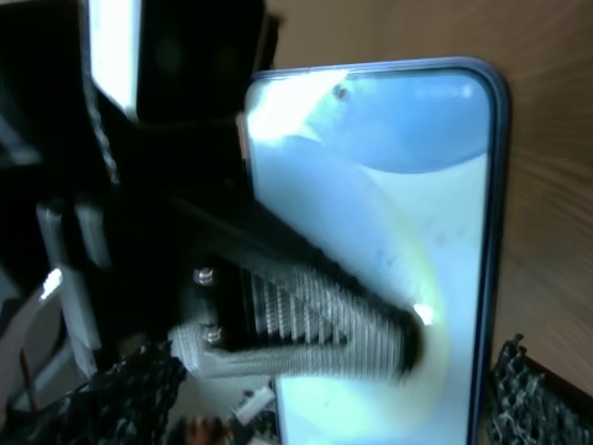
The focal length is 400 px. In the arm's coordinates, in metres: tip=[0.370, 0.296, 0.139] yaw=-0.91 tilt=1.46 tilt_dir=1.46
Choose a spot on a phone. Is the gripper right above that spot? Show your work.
Phone: at (374, 148)
Spot straight below the gripper: (392, 368)
Offset right in the image ≈ 0.022 m (measured in the arm's xy plane; from this camera angle, the point appears left of the landing spot)
Offset up in the image ≈ 0.046 m
Image right, in the arm's axes = (cos(yaw), sin(yaw)) = (cos(-0.91), sin(-0.91)) = (0.614, -0.790)
Image up, in the arm's axes = (-sin(yaw), cos(yaw)) = (0.790, 0.614)
Move = offset right × image right + offset up × image up = 0.022 × (0.614, -0.790) + 0.046 × (0.790, 0.614) = (0.050, 0.011) m
New position = tip + move = (0.370, 0.296) + (0.050, 0.011) = (0.420, 0.307) m
Length of the move = √(0.050² + 0.011²) = 0.051 m
Lined up (within 0.02 m)? 0.051 ≥ 0.02, so no
